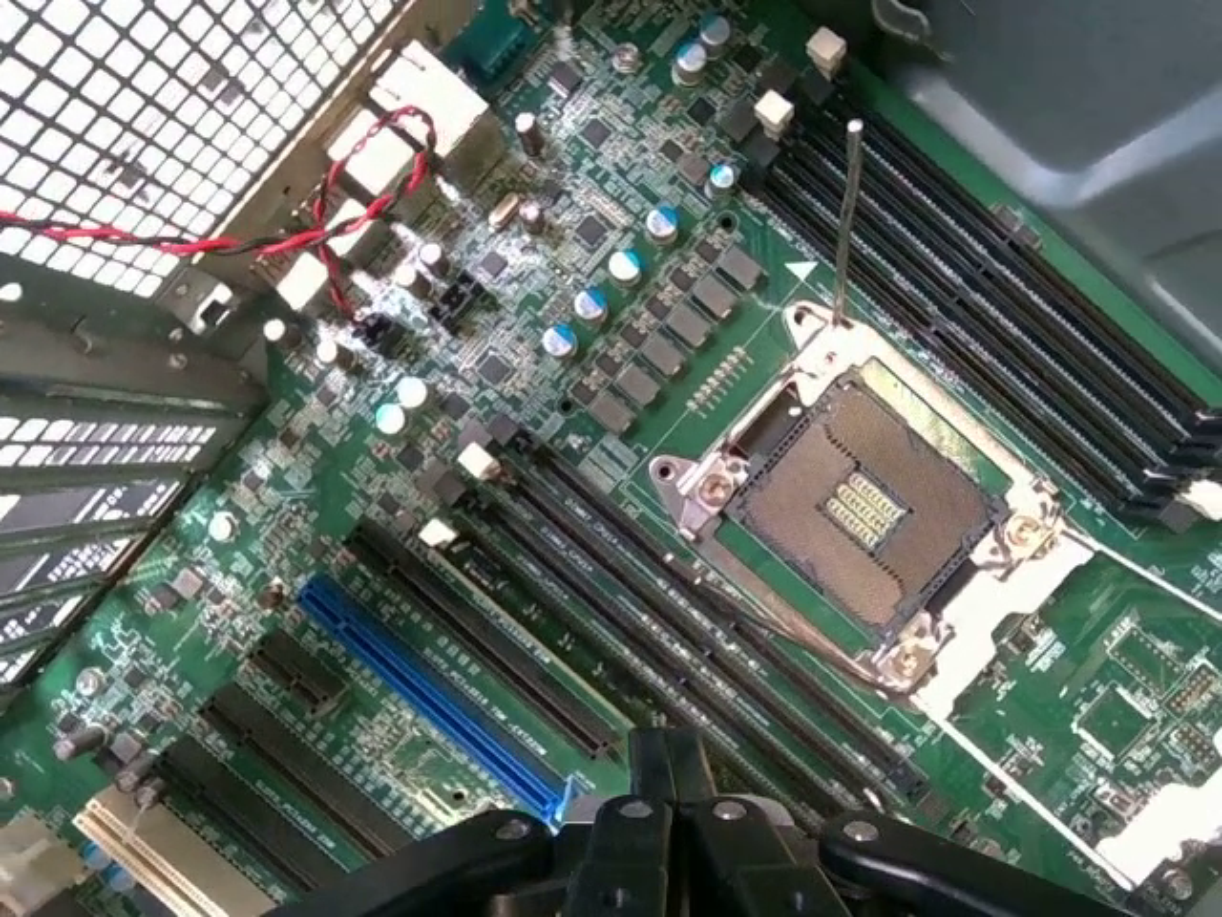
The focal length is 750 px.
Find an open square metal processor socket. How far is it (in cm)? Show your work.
Pixel: (860, 501)
Edge pixels: (768, 621), (961, 407)
Apparent size = sqrt((961 - 768)**2 + (621 - 407)**2) = 288 px
Actual size ~ 7.9 cm
Depth = focal length * actual size / apparent size = 750 * 7.9 / 288 = 20.6 cm
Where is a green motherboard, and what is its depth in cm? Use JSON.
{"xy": [191, 650], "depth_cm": 21.2}
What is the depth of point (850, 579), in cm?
20.6
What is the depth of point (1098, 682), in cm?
20.7
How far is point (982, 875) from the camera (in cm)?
8.8
